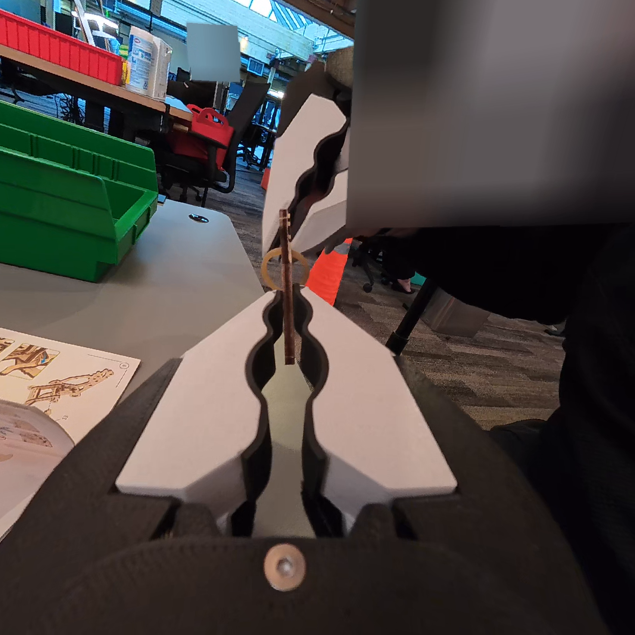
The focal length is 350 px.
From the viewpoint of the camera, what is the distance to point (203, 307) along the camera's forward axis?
35.2 centimetres

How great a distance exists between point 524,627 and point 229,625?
3.7 cm

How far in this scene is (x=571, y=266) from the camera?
0.942ft

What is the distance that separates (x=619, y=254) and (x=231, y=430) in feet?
0.942

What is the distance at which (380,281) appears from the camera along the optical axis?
304.2 cm

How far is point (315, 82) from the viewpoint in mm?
197

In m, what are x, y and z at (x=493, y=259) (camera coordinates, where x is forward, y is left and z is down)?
(0.291, -0.137, -0.045)

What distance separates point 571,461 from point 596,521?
0.131 ft

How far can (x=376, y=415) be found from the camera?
78 millimetres

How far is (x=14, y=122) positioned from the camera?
388 millimetres

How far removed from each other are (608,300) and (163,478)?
287 millimetres

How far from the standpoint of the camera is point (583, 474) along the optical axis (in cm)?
24.1

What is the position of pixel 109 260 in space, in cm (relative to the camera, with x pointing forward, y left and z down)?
(30.4, 19.3, -5.2)

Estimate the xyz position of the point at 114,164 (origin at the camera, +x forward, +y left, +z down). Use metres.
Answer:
(0.430, 0.264, -0.197)

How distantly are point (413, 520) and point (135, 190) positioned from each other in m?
0.507

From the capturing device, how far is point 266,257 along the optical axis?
6.16 inches

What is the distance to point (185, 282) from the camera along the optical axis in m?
0.383
